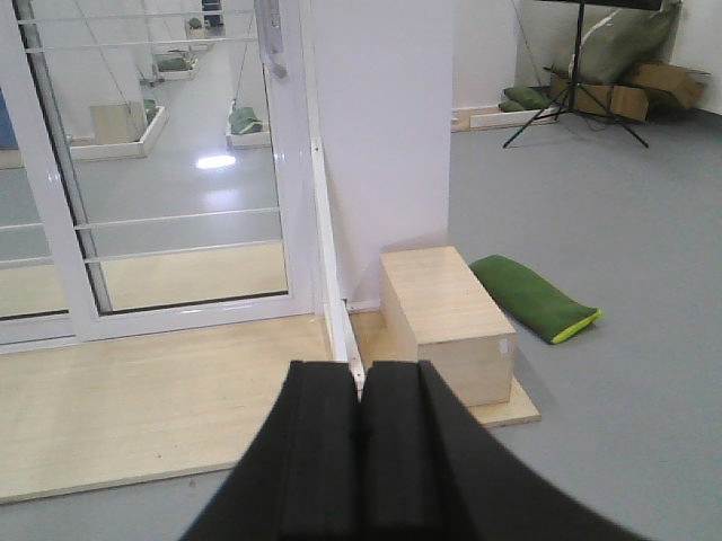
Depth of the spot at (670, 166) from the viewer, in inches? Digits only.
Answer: 115.8
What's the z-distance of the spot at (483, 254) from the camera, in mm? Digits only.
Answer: 2167
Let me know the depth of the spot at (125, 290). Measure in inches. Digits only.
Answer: 66.6
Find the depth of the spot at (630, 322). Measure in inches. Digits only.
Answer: 67.0
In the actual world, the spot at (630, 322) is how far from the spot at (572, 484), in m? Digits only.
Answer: 0.689
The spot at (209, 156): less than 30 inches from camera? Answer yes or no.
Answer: no
